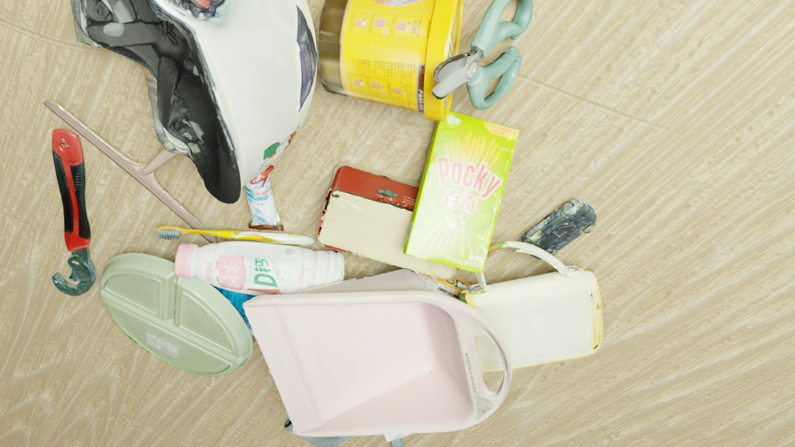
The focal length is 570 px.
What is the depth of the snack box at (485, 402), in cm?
81.2
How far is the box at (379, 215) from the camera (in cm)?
65.0
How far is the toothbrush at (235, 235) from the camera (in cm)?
70.2
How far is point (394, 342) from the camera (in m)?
0.59
